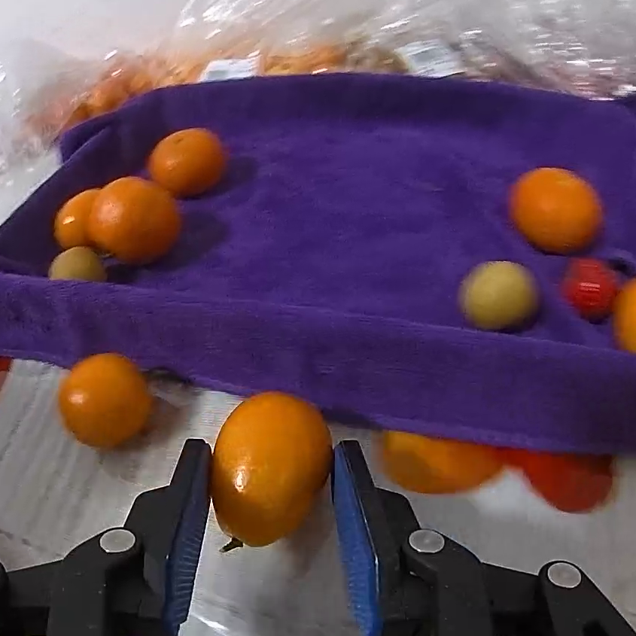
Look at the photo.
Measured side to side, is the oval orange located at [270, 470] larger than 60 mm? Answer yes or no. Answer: no
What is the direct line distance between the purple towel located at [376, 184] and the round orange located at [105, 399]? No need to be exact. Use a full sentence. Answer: The segment joining the purple towel and the round orange located at [105, 399] has a length of 165 mm.
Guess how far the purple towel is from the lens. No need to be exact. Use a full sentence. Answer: The camera's distance to the purple towel comes out to 222 mm.
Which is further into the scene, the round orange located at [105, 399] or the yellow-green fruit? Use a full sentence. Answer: From the camera's viewpoint, the farther of the round orange located at [105, 399] and the yellow-green fruit is the yellow-green fruit.
